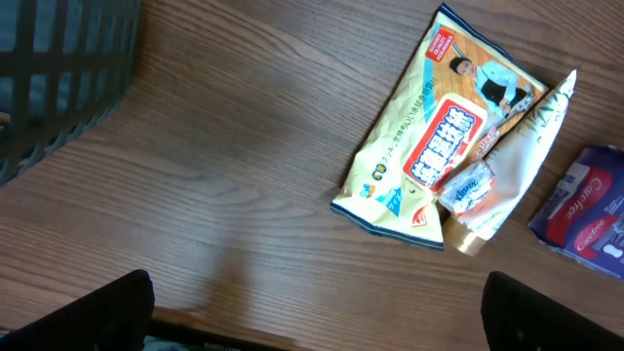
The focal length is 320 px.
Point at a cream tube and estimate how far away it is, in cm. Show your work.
Pixel: (514, 160)
Edges: (443, 236), (565, 114)
Apparent span = sqrt((565 - 443)^2 + (236 - 114)^2) = 173 px
True span ≈ 18.1 cm
Distance = focal length * true span / apparent span = 320 * 18.1 / 173 = 33.5 cm
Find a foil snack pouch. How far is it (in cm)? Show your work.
Pixel: (464, 97)
Edges: (372, 233), (495, 45)
Apparent span = sqrt((495 - 372)^2 + (233 - 45)^2) = 225 px
True span ≈ 23.4 cm
Distance = focal length * true span / apparent span = 320 * 23.4 / 225 = 33.3 cm
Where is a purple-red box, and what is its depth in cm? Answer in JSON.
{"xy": [577, 223], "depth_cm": 34.8}
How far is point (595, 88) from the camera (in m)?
0.35
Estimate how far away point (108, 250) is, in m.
0.35
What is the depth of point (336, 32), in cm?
30.6
